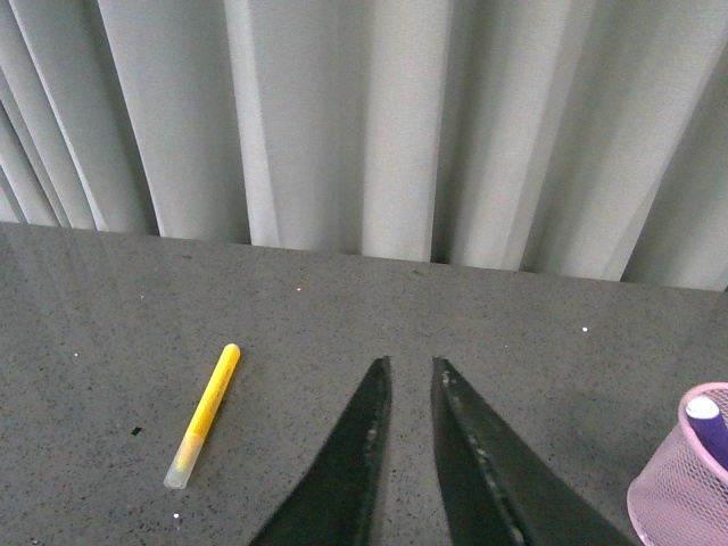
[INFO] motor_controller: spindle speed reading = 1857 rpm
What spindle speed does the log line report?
The log line reports a spindle speed of 1857 rpm.

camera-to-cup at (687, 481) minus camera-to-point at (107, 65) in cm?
-24.3

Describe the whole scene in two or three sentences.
A dark grey, speckled surface stretches back to a row of light grey curtains hanging in folds. A yellow stick-like object with a paler end lies on the left, and a pink mesh container holding something purple and white is partly in view on the right. The dark fingers of a gripper reach in from the bottom edge.

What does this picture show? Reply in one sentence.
It shows a dark grey speckled surface in front of pale curtains, with a yellow stick-like object lying on it, a pink mesh container at the right edge and dark gripper fingers at the bottom.

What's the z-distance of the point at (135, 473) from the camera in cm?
32.0

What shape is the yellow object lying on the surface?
It is long, thin and straight, like a stick.

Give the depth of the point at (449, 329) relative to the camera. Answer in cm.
46.9

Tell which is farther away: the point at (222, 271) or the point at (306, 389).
point at (222, 271)

